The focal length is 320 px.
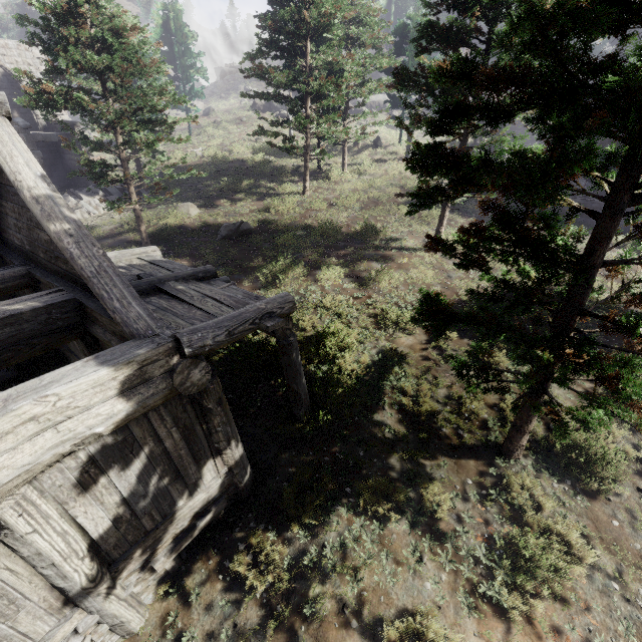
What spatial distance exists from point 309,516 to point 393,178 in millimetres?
23419

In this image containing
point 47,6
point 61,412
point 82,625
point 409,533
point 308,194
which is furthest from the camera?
point 308,194

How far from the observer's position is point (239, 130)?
3581 cm

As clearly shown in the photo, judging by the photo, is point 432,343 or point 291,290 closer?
point 432,343

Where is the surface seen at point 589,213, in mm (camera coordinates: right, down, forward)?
(4046, -1626, 4840)

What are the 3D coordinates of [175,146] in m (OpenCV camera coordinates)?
(-14.25, -16.99, 31.34)

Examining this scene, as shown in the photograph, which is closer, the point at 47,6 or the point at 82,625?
the point at 82,625

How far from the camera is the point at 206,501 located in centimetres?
560

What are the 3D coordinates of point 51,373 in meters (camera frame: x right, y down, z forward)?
(-2.97, 0.58, 3.54)

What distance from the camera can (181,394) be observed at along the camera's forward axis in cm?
458

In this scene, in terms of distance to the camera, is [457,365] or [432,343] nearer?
[457,365]

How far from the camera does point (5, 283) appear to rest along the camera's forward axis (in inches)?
235

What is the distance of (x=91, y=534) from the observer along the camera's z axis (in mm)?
3986

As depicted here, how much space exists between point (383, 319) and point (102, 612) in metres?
9.30

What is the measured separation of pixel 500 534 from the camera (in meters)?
6.04

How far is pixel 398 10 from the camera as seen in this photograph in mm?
62125

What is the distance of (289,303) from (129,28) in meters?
12.8

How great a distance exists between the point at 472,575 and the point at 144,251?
9.55m

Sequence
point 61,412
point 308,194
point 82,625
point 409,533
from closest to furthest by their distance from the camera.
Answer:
point 61,412 → point 82,625 → point 409,533 → point 308,194

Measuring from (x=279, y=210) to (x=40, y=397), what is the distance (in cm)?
1791

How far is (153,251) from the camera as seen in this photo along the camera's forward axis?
8.18m

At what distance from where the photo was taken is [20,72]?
1027 centimetres

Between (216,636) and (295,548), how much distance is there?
163cm
